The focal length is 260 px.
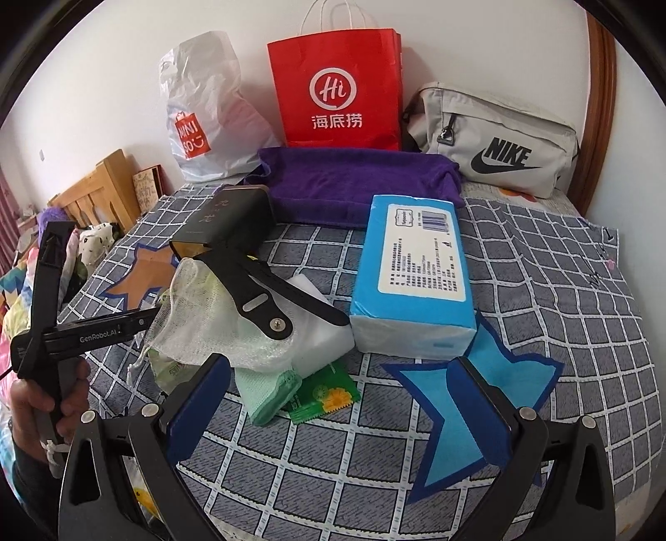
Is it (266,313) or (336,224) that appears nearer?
(266,313)

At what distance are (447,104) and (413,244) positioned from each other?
13.22 inches

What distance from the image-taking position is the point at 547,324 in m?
0.187

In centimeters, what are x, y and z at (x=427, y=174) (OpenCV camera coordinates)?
(15.2, -18.7, 39.4)

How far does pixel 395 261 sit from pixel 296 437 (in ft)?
0.501

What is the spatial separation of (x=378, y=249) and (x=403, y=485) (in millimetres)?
180

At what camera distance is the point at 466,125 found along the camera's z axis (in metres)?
0.340

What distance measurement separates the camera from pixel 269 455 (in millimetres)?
152

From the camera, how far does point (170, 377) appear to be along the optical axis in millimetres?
170

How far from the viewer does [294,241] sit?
1.010 ft

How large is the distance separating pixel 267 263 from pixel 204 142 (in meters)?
0.320

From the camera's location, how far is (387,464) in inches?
5.61

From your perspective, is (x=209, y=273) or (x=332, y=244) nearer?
(x=209, y=273)

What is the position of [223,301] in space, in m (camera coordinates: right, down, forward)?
(-0.079, 0.013, 0.164)

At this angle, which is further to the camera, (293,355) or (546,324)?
(546,324)

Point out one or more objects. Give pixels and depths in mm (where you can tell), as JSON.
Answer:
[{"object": "wooden headboard", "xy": [119, 192]}, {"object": "grey checked bedspread", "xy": [541, 291], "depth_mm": 216}]

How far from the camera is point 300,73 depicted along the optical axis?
1.121ft

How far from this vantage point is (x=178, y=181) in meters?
0.710
